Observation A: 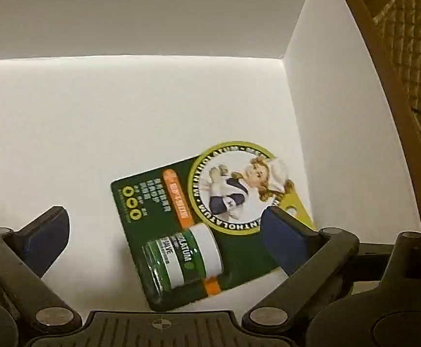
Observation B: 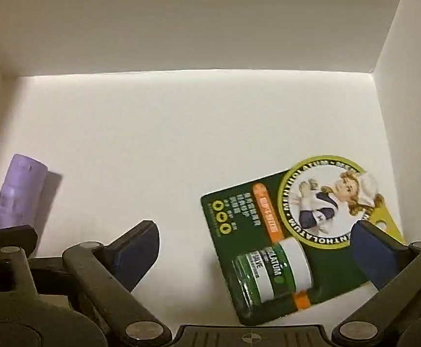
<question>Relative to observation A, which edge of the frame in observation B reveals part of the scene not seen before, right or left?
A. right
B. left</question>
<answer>B.</answer>
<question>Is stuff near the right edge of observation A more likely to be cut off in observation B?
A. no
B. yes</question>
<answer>B.</answer>
